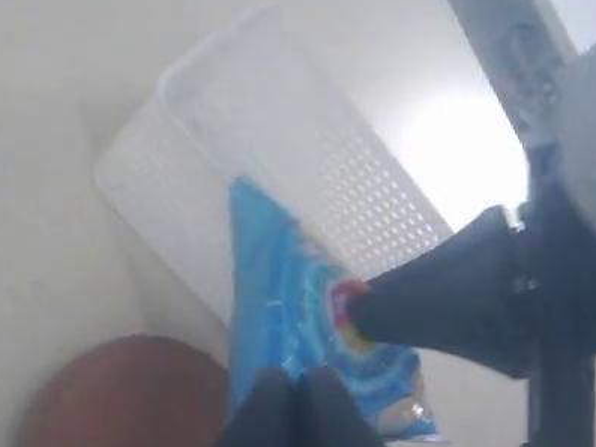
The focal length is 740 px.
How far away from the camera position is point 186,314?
17.99 inches

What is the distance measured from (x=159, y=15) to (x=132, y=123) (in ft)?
0.642

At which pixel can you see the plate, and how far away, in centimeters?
(110,438), 38.6 centimeters

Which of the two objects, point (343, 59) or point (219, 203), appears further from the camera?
point (343, 59)

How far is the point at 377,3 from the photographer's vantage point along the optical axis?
844 mm

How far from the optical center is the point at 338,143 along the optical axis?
53.3cm

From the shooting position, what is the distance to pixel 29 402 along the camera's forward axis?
14.46 inches

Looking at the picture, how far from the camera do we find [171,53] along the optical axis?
1.841ft

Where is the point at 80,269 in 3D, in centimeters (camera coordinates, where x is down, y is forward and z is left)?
(2.6, 42.2, 12.4)

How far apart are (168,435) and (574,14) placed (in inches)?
48.91

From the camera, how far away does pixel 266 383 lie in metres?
0.105

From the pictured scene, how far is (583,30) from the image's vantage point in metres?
1.380

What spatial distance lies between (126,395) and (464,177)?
0.508m

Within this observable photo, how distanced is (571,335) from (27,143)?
32.5 centimetres

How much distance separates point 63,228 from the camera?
1.401 ft

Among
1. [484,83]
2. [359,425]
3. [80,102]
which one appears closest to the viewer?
[359,425]

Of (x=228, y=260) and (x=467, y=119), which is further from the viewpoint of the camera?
(x=467, y=119)

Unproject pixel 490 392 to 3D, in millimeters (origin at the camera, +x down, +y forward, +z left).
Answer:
(150, 654, -171)
